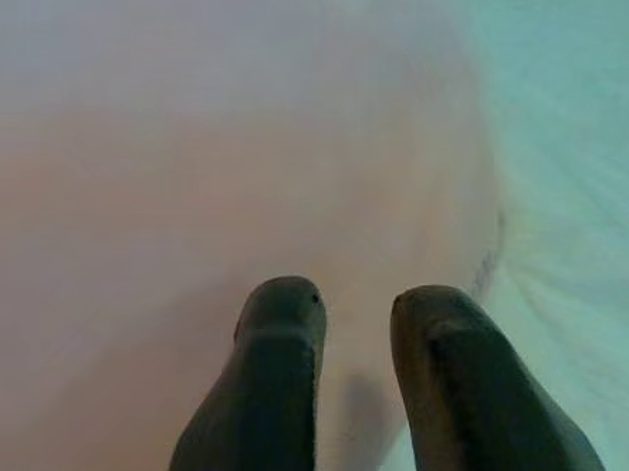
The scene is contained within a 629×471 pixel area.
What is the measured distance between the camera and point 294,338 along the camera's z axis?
7.5 cm

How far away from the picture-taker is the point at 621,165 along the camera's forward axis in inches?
14.61

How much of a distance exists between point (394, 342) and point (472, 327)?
0.022 meters

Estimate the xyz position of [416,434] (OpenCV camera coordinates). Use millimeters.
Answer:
(15, 29, 83)

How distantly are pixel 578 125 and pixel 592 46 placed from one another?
133 millimetres

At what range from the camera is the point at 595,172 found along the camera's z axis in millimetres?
360

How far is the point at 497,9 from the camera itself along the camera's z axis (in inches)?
19.18

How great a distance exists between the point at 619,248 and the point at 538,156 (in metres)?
0.074

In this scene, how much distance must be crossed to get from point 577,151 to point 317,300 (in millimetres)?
330

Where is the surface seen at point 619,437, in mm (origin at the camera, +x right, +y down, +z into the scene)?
(127, 84, 236)

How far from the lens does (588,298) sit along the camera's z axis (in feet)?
0.935

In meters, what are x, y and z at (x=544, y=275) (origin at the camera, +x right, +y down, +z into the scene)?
(0.115, 0.020, 0.288)

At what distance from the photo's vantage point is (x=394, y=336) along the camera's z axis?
3.89 inches

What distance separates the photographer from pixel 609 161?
1.220 feet

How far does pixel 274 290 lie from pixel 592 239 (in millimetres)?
274

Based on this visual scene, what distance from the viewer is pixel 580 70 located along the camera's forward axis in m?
0.447

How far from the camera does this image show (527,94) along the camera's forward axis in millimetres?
402
